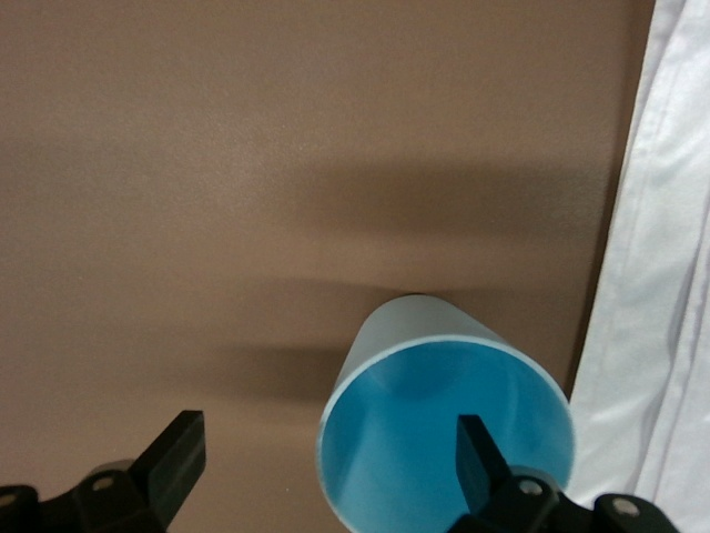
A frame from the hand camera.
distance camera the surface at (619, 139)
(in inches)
7.3 in

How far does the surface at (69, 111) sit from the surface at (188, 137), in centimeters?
5.3 cm

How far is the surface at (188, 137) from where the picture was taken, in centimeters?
18.9 cm

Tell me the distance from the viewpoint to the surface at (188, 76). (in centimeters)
18.4 cm

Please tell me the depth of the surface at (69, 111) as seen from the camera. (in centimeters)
18.7 cm

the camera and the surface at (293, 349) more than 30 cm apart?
No

